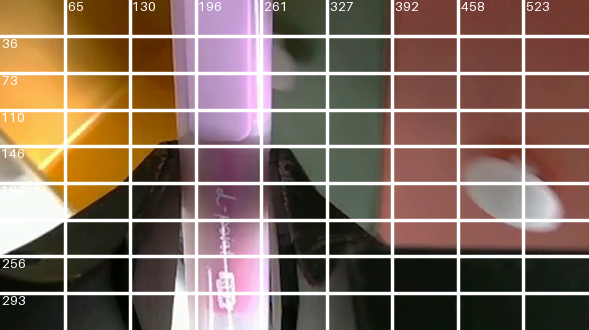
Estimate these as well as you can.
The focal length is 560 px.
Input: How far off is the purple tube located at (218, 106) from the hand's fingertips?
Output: 0.8 inches
